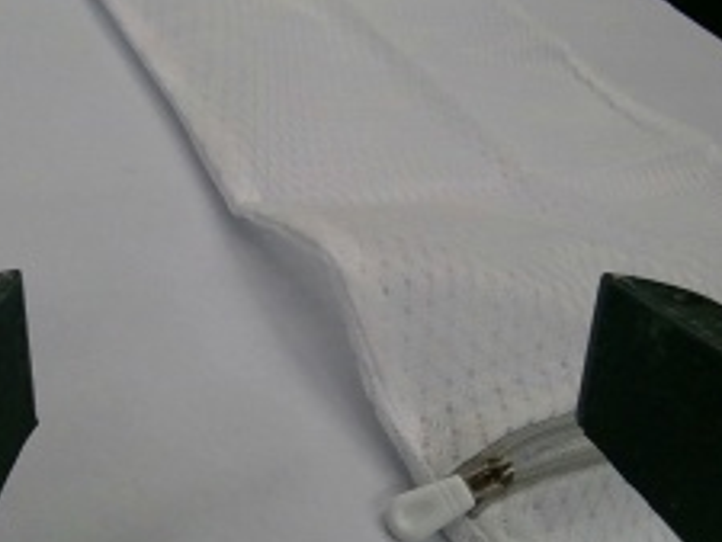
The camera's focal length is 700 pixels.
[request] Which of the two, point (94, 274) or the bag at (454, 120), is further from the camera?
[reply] The farther one is the bag at (454, 120).
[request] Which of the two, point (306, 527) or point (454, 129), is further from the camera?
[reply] The farther one is point (454, 129).
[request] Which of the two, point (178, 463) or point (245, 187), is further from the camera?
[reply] The farther one is point (245, 187).
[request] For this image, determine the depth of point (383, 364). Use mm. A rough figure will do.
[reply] Looks like 193 mm.
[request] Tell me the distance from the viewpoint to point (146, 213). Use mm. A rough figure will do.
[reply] Point (146, 213) sits about 210 mm away.
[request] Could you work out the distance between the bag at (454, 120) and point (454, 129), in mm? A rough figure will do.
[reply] It's about 9 mm.
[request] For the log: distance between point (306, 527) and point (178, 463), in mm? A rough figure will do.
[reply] Roughly 33 mm.
